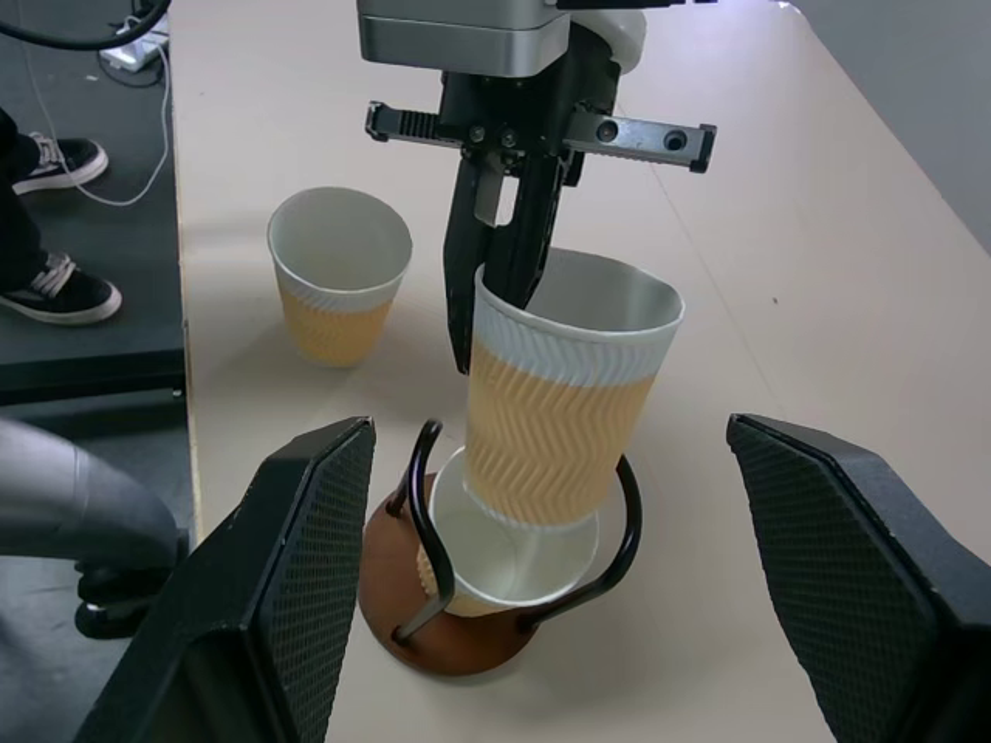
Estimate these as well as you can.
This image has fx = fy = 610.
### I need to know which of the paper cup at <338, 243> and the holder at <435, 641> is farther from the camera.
The paper cup sits farther back.

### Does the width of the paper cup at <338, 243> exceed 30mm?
Yes.

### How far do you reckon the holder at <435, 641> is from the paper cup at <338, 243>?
Best guess: 220mm.

